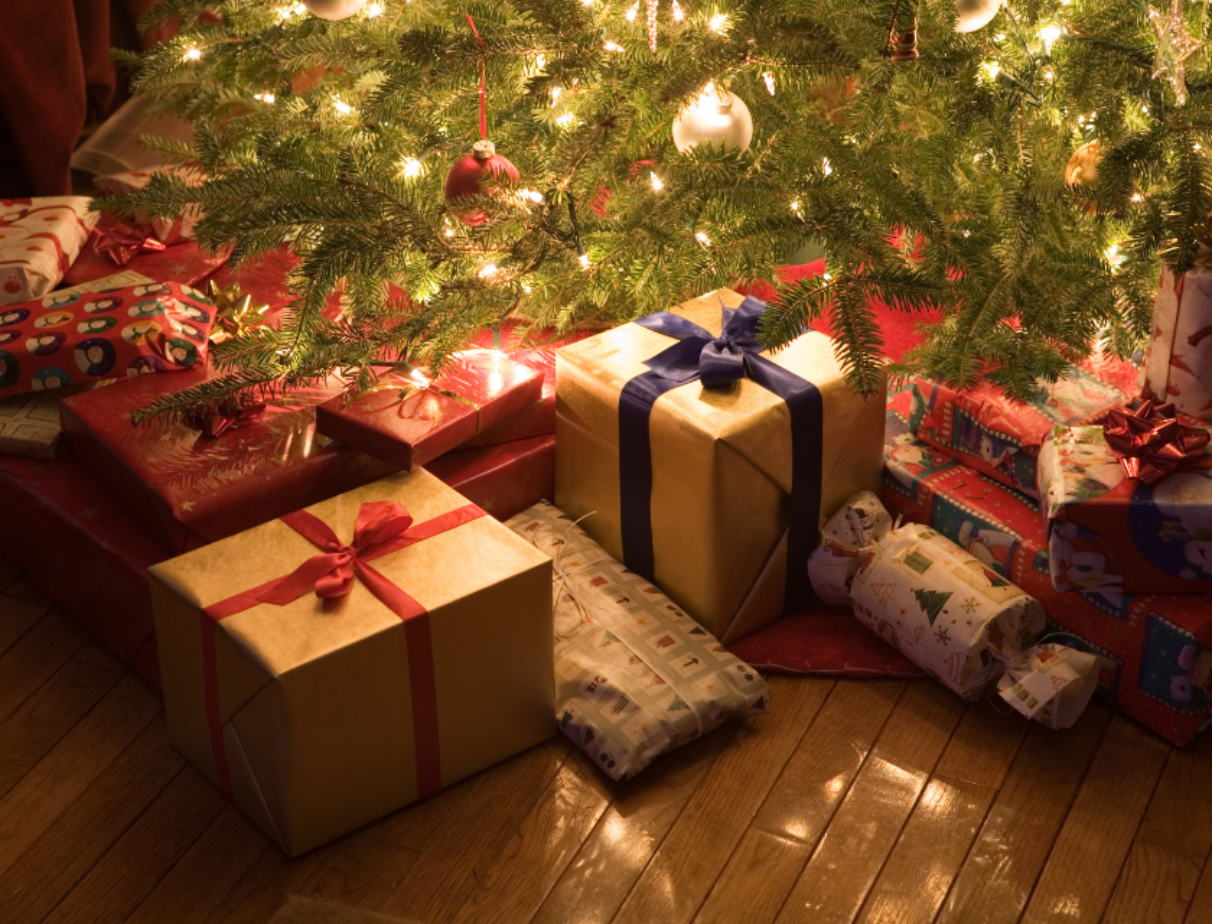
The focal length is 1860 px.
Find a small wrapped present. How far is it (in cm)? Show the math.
Pixel: (355, 654)
Opposite edges: (168, 715), (549, 594)
Apparent span = √((549 − 168)² + (715 − 594)²) = 400 px
Actual span ≈ 28.6 cm
Distance from the camera = focal length × actual span ÷ apparent span = 1860 × 28.6 ÷ 400 = 133.0 cm
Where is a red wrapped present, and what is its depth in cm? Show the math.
Pixel: (209, 465)
Opposite edges: (65, 448), (385, 474)
Apparent span = √((385 − 65)² + (474 − 448)²) = 321 px
Actual span ≈ 25.5 cm
Distance from the camera = focal length × actual span ÷ apparent span = 1860 × 25.5 ÷ 321 = 147.8 cm
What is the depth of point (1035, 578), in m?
1.449
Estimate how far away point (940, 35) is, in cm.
145.0
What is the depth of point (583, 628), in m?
1.469
